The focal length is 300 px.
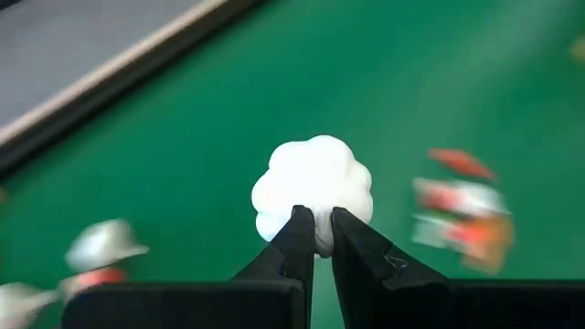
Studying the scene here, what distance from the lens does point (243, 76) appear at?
1.098ft

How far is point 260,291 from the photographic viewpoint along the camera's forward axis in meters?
0.035

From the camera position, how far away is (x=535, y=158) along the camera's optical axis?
14.38 inches

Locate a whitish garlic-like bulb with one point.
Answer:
(313, 186)

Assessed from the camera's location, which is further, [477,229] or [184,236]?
[477,229]

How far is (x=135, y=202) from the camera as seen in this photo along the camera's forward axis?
0.288 meters

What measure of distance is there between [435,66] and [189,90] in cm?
30.0

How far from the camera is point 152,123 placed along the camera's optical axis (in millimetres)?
309

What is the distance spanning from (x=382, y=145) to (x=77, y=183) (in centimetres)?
31.4

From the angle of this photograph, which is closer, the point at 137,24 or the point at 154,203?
the point at 154,203

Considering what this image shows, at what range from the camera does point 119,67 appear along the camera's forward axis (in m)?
0.313

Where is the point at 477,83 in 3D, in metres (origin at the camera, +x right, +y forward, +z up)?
(0.235, 0.378, 0.108)

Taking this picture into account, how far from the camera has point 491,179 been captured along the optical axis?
34.6 centimetres

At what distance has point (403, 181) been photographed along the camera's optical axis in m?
0.323

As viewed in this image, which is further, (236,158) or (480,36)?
(480,36)

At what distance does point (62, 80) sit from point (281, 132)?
24.0 centimetres

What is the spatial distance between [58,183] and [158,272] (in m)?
0.130

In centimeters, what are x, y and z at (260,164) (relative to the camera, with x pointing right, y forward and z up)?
(-3.6, 31.5, 0.3)
